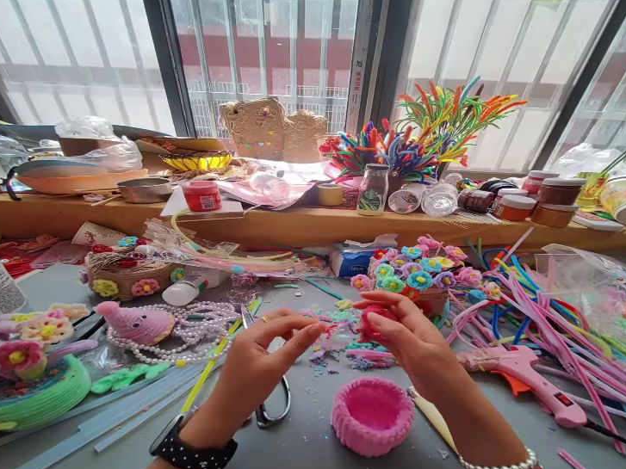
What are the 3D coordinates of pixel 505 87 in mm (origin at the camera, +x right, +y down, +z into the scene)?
(711, -722, 1020)

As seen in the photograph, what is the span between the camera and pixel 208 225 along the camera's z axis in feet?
1.834

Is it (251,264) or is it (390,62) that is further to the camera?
(390,62)

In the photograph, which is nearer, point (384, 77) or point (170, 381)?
point (170, 381)

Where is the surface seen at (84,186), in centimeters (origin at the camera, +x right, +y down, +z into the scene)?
(-45.4, -12.5, 58.1)

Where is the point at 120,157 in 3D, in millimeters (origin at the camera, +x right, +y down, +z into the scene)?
(-431, -227, 658)

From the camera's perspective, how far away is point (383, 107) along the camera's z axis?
0.986m

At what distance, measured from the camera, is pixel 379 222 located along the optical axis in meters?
0.528

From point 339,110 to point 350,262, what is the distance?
843mm

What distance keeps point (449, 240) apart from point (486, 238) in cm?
7.3

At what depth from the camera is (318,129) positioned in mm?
1051

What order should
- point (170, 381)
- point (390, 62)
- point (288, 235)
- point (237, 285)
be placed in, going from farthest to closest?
point (390, 62)
point (288, 235)
point (237, 285)
point (170, 381)

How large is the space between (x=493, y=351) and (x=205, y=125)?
1251 millimetres

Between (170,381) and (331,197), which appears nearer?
(170,381)

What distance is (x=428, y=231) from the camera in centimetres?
52.6

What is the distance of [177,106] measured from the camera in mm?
1039

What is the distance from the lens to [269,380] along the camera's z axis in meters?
0.191

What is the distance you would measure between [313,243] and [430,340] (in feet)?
1.265

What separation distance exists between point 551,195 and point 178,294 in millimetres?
703

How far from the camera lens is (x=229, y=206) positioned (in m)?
0.540

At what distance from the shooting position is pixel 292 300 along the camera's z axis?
1.498ft

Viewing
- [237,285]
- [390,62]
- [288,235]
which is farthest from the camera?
[390,62]

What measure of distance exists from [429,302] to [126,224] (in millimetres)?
615
